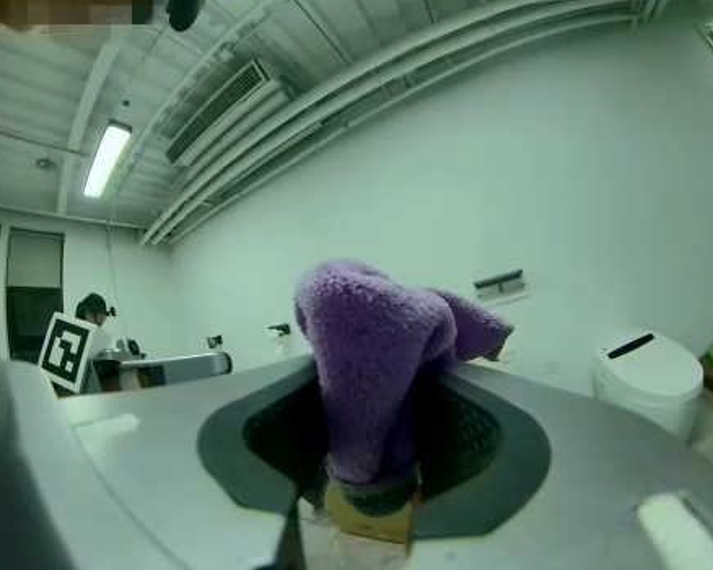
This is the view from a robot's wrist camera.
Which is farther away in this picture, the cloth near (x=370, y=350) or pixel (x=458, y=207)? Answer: pixel (x=458, y=207)
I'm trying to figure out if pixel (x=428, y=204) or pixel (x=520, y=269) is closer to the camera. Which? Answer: pixel (x=520, y=269)
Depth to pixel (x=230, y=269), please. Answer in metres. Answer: about 2.72 m
